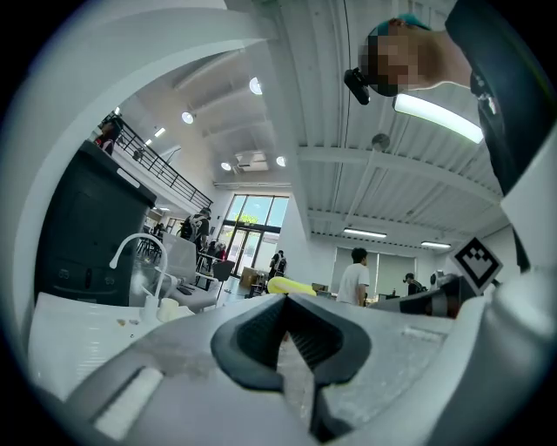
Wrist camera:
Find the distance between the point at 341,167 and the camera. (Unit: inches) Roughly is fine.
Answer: About 74 inches
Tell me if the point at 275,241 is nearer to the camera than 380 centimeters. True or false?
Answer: False
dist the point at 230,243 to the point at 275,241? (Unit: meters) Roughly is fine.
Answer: About 2.17 meters
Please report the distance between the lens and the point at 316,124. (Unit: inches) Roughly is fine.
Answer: About 54 inches
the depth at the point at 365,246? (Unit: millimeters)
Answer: About 4572 millimeters
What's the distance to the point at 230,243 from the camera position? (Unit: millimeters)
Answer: About 5879 millimeters
